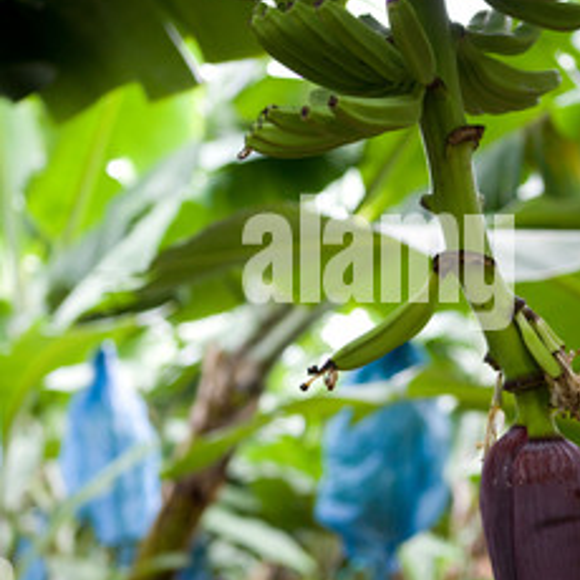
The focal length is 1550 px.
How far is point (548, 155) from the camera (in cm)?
488.0
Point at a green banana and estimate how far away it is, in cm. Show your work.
Pixel: (319, 51)
Edges: (253, 16), (407, 87)
Span in the image = √((407 − 253)² + (87 − 16)²) = 170 px
True span ≈ 16.9 cm
Depth = focal length × true span / span in the image = 1550 × 16.9 / 170 = 154.1 cm
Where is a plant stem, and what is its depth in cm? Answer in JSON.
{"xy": [452, 114], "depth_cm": 146.1}
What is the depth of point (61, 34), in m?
3.16
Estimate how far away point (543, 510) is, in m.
1.34
